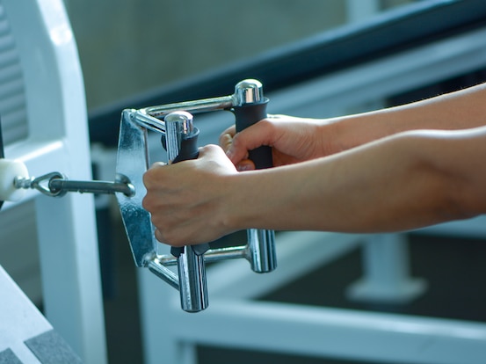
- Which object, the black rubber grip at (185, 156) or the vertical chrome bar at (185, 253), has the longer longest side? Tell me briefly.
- The vertical chrome bar, in real size.
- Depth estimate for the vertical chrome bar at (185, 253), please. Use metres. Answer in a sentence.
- That's 1.28 m.
